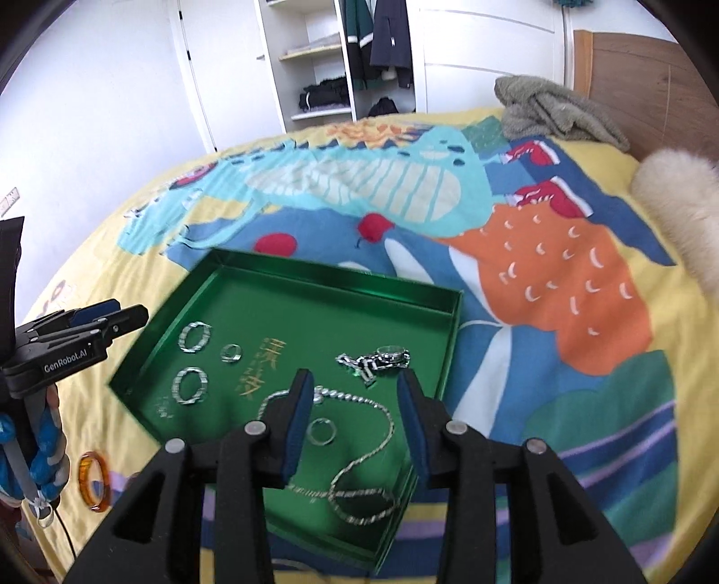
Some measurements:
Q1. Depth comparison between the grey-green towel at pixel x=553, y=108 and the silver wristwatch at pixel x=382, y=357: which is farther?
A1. grey-green towel

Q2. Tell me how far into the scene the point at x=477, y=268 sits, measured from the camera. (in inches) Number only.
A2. 10.0

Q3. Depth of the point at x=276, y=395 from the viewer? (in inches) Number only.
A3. 8.3

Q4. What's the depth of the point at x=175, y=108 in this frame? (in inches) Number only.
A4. 58.7

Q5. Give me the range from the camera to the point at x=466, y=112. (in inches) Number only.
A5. 30.0

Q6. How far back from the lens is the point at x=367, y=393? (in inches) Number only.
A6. 8.1

